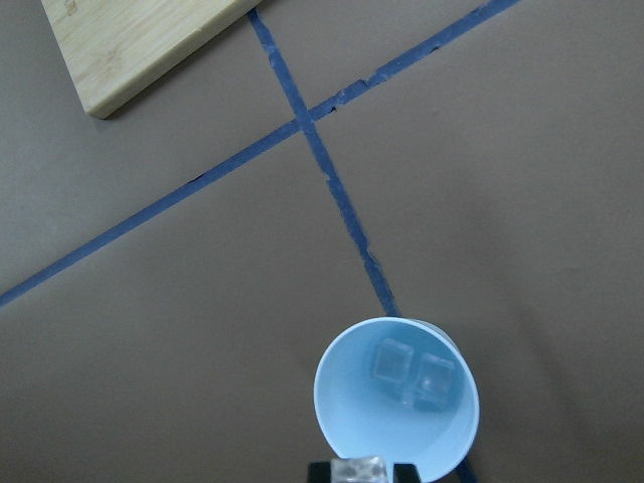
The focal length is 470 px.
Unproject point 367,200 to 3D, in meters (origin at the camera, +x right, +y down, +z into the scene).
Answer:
(0.030, -0.026, 0.310)

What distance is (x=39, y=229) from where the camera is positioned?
1.318 feet

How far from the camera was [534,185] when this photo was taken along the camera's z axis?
27.7 centimetres

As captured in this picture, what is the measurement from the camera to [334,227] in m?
0.32

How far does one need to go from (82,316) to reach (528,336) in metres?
0.34

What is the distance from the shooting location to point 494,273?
282 mm

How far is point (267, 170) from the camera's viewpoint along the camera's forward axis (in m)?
0.33

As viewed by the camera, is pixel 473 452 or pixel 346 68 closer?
pixel 473 452

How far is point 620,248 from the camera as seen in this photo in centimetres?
26.2

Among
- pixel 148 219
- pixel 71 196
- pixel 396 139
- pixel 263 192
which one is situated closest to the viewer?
pixel 396 139

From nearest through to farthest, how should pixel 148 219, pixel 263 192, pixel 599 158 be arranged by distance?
pixel 599 158 → pixel 263 192 → pixel 148 219

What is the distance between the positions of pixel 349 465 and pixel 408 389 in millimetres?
155

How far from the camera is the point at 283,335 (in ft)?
1.07

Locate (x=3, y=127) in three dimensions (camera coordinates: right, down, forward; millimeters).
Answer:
(-291, -103, 422)

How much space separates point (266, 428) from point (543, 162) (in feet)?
0.83

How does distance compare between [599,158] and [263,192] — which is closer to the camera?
[599,158]

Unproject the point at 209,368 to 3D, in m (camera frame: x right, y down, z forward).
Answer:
(-0.083, 0.095, 0.343)

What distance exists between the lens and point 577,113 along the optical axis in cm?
27.2

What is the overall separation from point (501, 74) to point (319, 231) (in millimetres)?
151

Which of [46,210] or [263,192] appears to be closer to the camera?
[263,192]

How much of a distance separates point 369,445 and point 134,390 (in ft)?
0.70

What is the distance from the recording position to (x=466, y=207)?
0.29 meters

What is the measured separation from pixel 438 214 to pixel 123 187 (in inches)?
9.79
